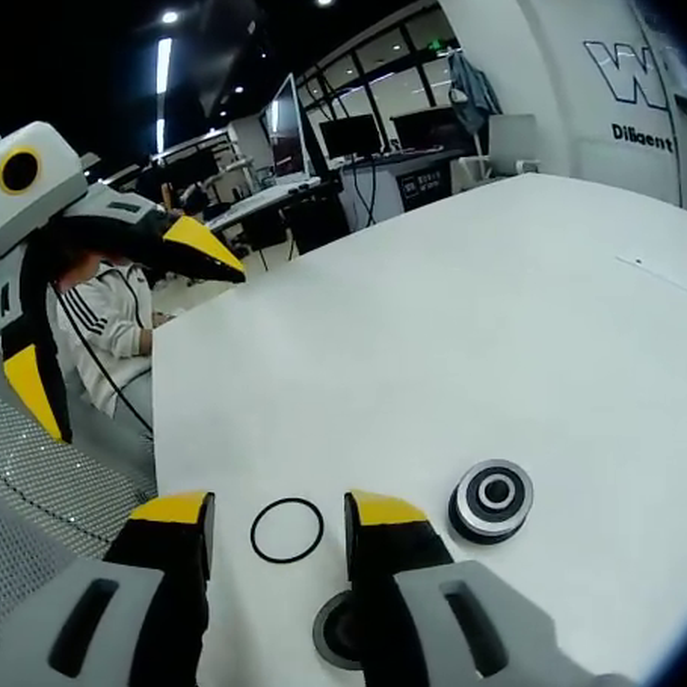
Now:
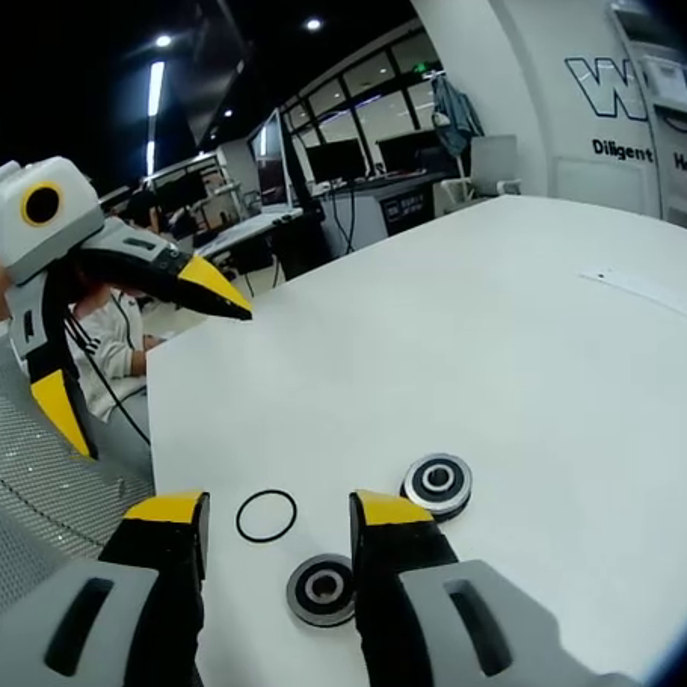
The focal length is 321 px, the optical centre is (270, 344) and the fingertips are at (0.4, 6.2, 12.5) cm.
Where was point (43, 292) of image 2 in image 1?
[21, 263]
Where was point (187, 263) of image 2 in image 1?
[175, 223]
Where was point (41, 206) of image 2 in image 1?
[18, 172]
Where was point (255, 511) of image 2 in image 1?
[274, 523]
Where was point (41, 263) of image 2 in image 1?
[21, 233]
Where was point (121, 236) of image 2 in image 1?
[105, 200]
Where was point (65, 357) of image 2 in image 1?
[43, 331]
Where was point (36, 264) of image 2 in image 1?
[16, 235]
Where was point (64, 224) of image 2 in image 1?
[43, 191]
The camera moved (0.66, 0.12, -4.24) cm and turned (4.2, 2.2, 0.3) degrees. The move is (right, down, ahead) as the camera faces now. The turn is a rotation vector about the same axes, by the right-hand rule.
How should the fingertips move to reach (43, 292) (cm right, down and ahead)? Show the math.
In image 1: (21, 263)
Lens distortion: too large to triangulate
Depth by eye ≈ 15.9 cm
Right of the camera ≈ -14.0 cm
Down from the camera ≈ -3.2 cm
Offset = (right, down, depth) - fingertips = (-14.0, -3.2, 15.9) - (0.4, 6.2, 12.5) = (-14.4, -9.4, 3.4) cm
Would the fingertips close on that exact spot? no
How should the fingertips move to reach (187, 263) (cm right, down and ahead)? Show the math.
In image 1: (175, 223)
Lens distortion: too large to triangulate
Depth by eye ≈ 17.7 cm
Right of the camera ≈ -4.8 cm
Down from the camera ≈ -4.7 cm
Offset = (right, down, depth) - fingertips = (-4.8, -4.7, 17.7) - (0.4, 6.2, 12.5) = (-5.2, -10.9, 5.2) cm
Would the fingertips close on that exact spot? no
